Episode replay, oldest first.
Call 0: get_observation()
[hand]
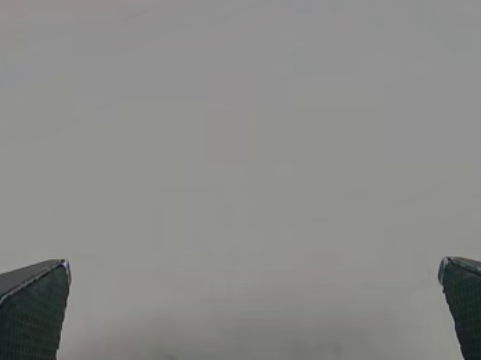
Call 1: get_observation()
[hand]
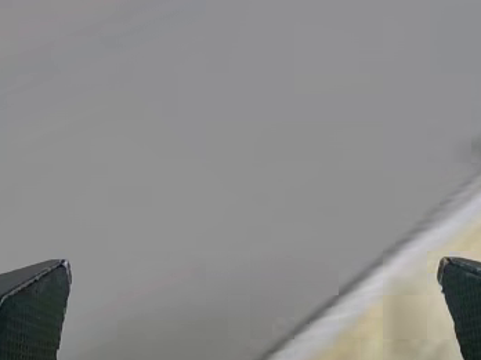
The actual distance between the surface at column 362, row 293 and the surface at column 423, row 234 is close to 3.6 centimetres.
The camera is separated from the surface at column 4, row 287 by 7.8 centimetres.
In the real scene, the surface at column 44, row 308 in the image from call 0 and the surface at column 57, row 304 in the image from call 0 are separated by 0.7 centimetres, point to point.
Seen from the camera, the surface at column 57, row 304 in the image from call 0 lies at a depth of 9.6 centimetres.
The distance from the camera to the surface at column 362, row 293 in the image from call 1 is 19.2 centimetres.
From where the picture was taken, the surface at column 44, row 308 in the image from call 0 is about 8.9 centimetres away.
